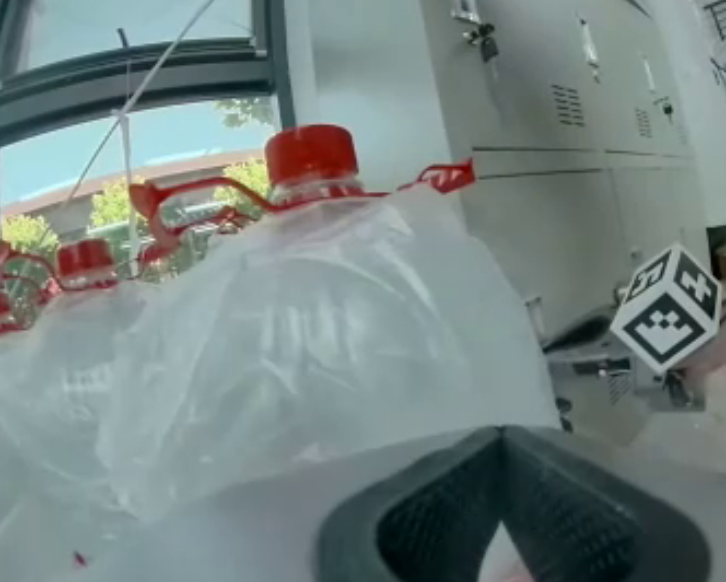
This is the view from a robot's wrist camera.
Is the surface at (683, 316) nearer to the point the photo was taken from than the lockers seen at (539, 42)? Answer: Yes.
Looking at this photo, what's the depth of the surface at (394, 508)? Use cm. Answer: 7.0
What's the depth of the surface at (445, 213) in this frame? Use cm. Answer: 18.6
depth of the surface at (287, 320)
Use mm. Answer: 151
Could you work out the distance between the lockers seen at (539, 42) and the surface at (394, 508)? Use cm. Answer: 59.3
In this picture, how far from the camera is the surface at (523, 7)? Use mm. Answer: 373
